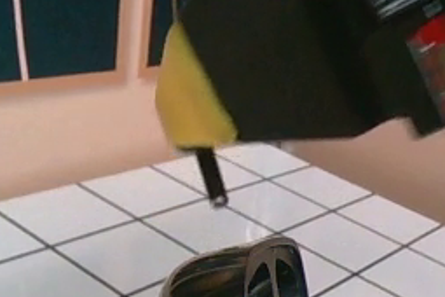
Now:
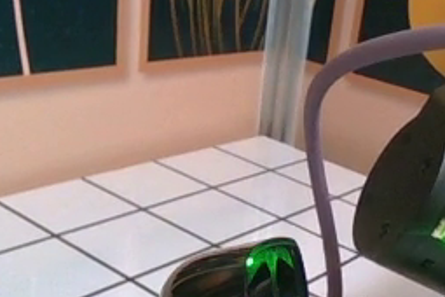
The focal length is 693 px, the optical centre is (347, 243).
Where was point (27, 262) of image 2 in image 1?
[20, 275]
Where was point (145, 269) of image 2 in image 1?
[139, 286]
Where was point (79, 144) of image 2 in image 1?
[75, 148]
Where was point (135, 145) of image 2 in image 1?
[131, 150]
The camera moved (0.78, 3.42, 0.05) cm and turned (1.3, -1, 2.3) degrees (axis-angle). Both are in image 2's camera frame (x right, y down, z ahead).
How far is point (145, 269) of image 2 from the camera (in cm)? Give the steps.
Same point in image 1: (139, 286)
Lens distortion: small
Corrected for the turn = (139, 286) rotated by (-1.3, 1, -2.3) degrees = (154, 310)
Parallax in y = 310 - 269 = 41 px
Pixels from centre = 310 - 243 = 67 px
Depth = (focal length * move down - pixels from centre * move ahead) / parallax = (693 * 3.42 - 67 * 0.05) / 41 = (2370.06 - 3.35) / 41 = 2366.71 / 41 = 57.7 cm
